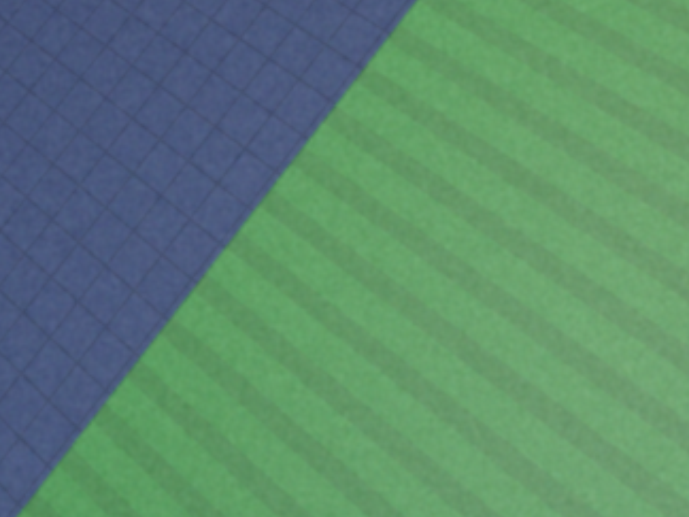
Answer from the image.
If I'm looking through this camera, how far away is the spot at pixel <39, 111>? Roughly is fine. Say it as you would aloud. One hundred twenty-four centimetres.
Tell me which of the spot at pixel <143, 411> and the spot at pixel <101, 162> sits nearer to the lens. The spot at pixel <143, 411>.
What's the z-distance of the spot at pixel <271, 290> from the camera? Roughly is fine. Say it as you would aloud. Thirty-three centimetres.
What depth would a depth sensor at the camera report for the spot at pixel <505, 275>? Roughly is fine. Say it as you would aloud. Thirty centimetres.
